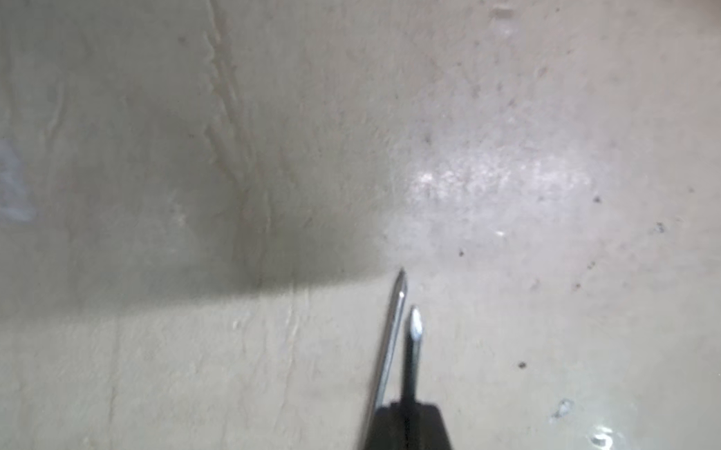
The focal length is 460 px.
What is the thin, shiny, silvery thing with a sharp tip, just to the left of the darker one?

A pointed metal piece, likely a nail

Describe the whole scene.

Two thin, pointed metal pieces rise side by side from the bottom of the view, next to a dark gripper. Behind them is a pale, worn surface with streaks and dark specks. A shadow covers part of the left side, and light glares off the surface on the right.

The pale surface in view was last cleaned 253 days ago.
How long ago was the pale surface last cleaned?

It was last cleaned 253 days ago.

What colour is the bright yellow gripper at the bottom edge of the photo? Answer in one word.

Black

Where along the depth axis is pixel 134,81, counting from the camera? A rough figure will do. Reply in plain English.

4 inches, roughly.

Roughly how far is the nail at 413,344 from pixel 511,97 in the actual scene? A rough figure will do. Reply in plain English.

Close to 3 inches.

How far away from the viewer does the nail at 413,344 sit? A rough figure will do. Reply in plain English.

The nail at 413,344 sits about 5 inches away.

